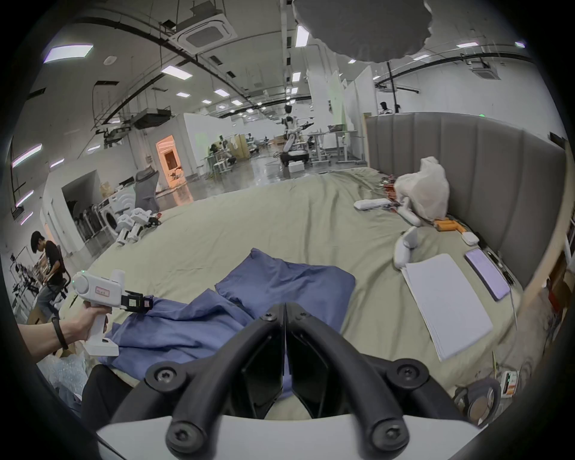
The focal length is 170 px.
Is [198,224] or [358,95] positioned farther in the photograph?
[358,95]

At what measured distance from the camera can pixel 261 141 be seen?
6255 mm

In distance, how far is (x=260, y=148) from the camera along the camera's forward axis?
632.8 centimetres

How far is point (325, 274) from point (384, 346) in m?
0.188

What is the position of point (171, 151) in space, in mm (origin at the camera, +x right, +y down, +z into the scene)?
(-4883, -3334, 5568)

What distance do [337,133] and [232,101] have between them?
5.095 meters

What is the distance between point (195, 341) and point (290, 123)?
13.925 ft

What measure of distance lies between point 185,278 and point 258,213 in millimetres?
390

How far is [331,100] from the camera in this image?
342.0cm

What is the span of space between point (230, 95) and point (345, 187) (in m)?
7.506

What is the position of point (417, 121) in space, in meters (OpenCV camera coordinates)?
(0.515, -0.431, 0.450)

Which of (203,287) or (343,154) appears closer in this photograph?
(203,287)

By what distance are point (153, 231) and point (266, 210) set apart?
0.736 meters

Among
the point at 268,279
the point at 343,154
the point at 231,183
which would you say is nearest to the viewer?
the point at 268,279

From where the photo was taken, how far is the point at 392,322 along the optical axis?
22.5cm

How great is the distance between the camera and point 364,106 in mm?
2283

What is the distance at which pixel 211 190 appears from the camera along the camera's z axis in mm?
3749

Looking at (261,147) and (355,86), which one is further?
(261,147)

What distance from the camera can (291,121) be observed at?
3.478 meters

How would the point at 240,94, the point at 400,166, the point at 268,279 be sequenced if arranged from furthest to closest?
the point at 240,94 > the point at 400,166 > the point at 268,279

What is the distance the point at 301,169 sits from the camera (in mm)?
3387

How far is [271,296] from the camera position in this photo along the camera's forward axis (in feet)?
1.057

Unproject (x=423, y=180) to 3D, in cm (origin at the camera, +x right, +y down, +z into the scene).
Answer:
(40.0, -14.7, 38.5)
